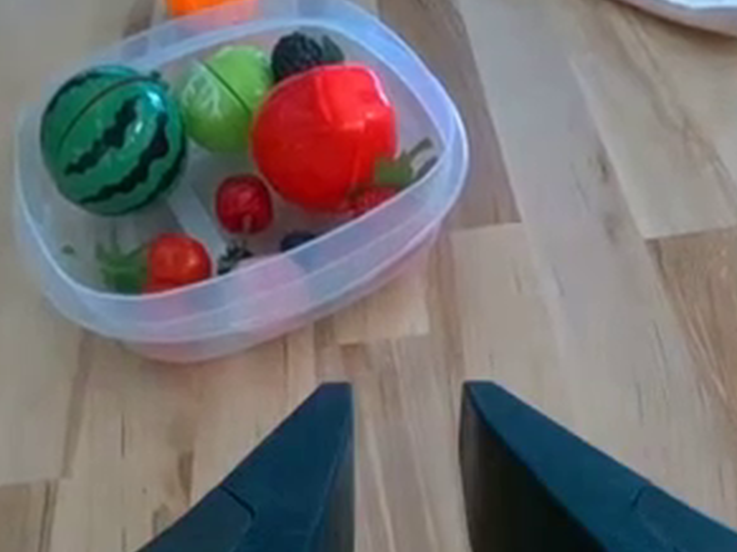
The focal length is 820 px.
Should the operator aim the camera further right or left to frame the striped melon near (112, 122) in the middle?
left
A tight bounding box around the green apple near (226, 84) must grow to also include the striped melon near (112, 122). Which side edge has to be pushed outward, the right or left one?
left
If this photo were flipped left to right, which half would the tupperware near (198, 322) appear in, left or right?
right
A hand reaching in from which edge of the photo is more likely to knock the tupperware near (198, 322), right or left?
left
